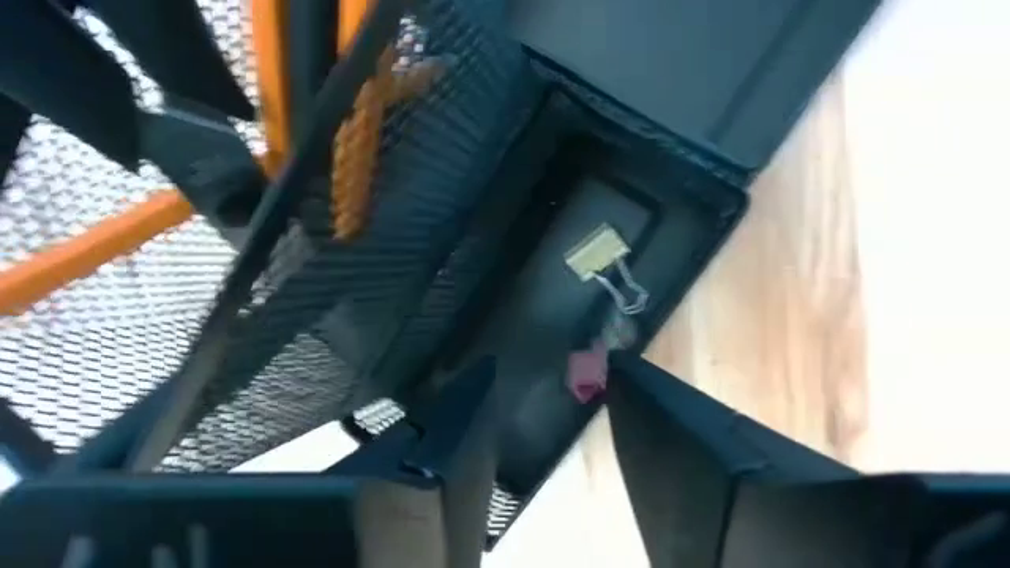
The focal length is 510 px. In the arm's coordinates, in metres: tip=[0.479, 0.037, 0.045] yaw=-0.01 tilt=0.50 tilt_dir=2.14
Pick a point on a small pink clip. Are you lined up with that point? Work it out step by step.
Small pink clip: at (587, 374)
Spot straight below the gripper: (583, 363)
Error right in the picture ≈ 0.001 m
Error up in the picture ≈ -0.003 m
Picture right, in the arm's axes = (cos(yaw), sin(yaw)) = (cos(-0.01), sin(-0.01)) = (1.000, -0.010)
Picture up, in the arm's axes = (-sin(yaw), cos(yaw)) = (0.010, 1.000)
Move = error right × picture right + error up × picture up = 0.001 × (1.000, -0.010) + (-0.003) × (0.010, 1.000) = (0.001, -0.003) m
Goal = tip + move = (0.479, 0.037) + (0.001, -0.003) = (0.480, 0.034) m
Length of the move = √(0.001² + (-0.003)²) = 0.003 m
Lined up (within 0.02 m)? 0.003 < 0.02, so yes
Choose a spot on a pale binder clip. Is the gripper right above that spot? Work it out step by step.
Pale binder clip: at (600, 261)
Spot straight below the gripper: (583, 363)
Error right in the picture ≈ 0.006 m
Error up in the picture ≈ 0.029 m
Picture right, in the arm's axes = (cos(yaw), sin(yaw)) = (cos(-0.01), sin(-0.01)) = (1.000, -0.010)
Picture up, in the arm's axes = (-sin(yaw), cos(yaw)) = (0.010, 1.000)
Move = error right × picture right + error up × picture up = 0.006 × (1.000, -0.010) + 0.029 × (0.010, 1.000) = (0.006, 0.029) m
Goal = tip + move = (0.479, 0.037) + (0.006, 0.029) = (0.485, 0.066) m
Length of the move = √(0.006² + 0.029²) = 0.030 m
Lined up (within 0.02 m)? 0.030 ≥ 0.02, so no
